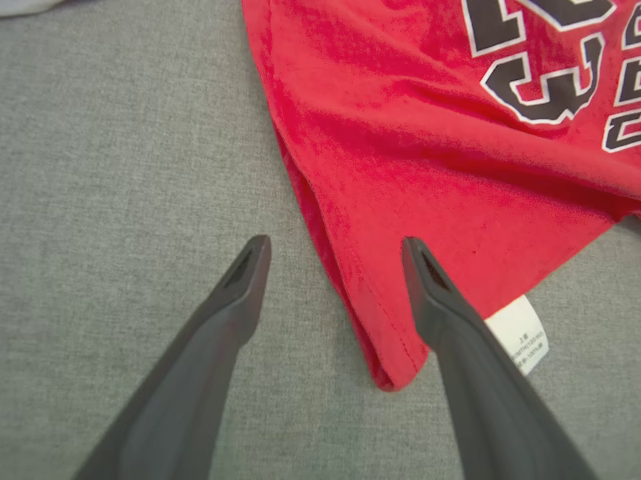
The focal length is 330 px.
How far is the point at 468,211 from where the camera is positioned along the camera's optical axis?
0.166m

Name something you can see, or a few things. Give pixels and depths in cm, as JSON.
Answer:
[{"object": "white care tag", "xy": [519, 333], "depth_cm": 15.3}, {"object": "garment", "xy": [461, 167], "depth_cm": 16.8}]

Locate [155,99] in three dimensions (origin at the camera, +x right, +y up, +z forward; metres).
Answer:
(-0.077, 0.066, 0.149)

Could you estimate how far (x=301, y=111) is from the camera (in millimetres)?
155

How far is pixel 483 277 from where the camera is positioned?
158mm

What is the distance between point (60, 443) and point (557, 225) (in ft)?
0.801

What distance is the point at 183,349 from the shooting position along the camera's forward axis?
6.8cm

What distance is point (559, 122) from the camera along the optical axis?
18.2cm

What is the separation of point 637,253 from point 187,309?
0.249 meters

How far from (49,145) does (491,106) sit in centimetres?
21.3

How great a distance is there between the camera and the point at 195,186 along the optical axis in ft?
0.463

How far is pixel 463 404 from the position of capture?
64mm

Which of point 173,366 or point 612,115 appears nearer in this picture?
point 173,366

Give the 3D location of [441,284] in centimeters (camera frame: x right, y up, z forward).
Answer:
(3.2, -1.2, 8.6)

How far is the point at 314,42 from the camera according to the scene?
173 millimetres

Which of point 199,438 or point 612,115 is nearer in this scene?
point 199,438

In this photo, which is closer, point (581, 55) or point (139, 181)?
point (139, 181)

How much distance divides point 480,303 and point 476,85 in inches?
4.77
